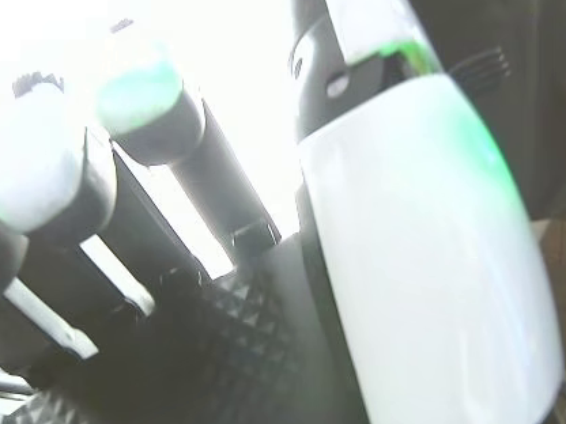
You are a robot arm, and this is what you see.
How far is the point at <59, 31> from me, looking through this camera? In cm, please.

I'd say 41.0 cm.

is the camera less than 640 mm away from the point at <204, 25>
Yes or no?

Yes

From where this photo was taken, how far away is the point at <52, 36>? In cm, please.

Its depth is about 40.8 cm.

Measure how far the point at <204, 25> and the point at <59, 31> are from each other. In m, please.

0.138 m

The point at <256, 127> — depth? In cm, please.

Estimated at 55.8 cm.

